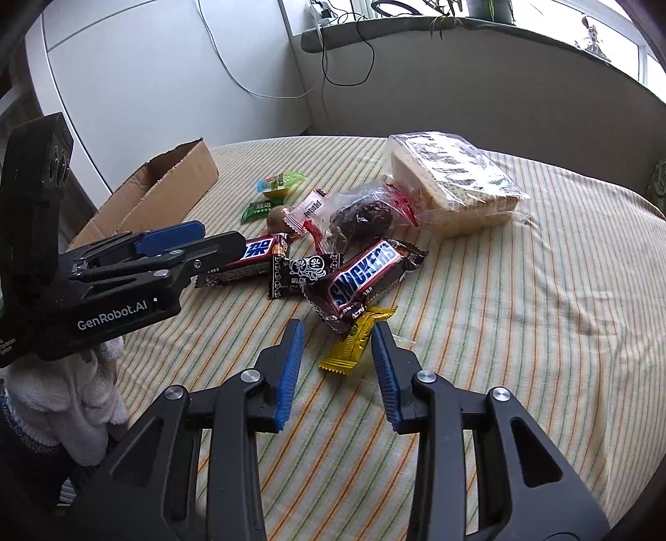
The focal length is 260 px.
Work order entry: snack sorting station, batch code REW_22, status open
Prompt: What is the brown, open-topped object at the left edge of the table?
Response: It is an open cardboard box.

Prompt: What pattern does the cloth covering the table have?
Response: Thin coloured stripes

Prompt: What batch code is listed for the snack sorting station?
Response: REW_22

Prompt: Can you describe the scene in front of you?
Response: A gripper with blue-tipped jaws is reaching over a cloth-covered table holding a pile of wrapped sweets and a packaged food item. On the left, another black gripper and a gloved hand are visible beside an open cardboard box. Behind the table are pale panels, some cables and a window.

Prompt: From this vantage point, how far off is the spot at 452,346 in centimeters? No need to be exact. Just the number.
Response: 13

